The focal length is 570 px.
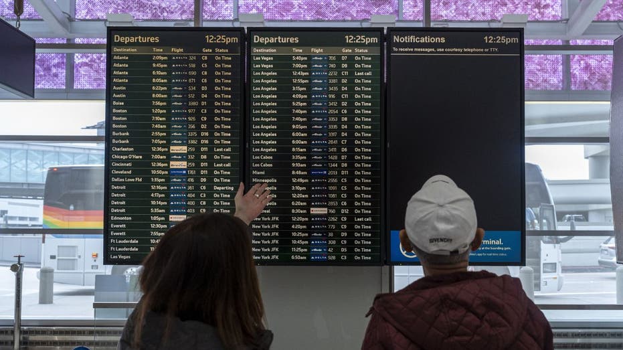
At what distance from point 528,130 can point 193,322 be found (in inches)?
182

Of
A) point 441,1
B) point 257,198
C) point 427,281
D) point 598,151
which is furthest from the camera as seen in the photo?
point 598,151

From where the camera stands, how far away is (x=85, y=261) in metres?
6.04

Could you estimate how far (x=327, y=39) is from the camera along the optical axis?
3.29m

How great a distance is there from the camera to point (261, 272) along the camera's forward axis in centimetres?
347

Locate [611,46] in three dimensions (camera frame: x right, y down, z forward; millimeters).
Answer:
(2044, -876, 3867)

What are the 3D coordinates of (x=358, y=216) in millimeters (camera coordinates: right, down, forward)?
(266, 235, 3217)

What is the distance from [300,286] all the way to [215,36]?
5.16ft

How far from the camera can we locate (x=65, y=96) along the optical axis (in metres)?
4.30

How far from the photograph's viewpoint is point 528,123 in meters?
5.34

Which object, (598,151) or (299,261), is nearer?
(299,261)

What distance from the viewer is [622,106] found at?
351 centimetres

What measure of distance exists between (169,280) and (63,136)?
372 centimetres

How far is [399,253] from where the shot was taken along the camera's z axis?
3.22 m

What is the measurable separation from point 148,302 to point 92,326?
2.82 meters

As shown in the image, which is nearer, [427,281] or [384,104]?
[427,281]

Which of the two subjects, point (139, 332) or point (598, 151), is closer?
point (139, 332)

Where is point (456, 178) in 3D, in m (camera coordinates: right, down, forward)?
(0.83, 0.02, 3.22)

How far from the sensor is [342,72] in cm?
328

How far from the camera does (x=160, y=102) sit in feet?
10.7

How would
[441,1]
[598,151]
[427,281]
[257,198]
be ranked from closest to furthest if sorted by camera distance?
[427,281] → [257,198] → [441,1] → [598,151]

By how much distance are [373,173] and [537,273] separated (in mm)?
4143

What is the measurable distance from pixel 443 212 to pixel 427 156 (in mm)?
1783
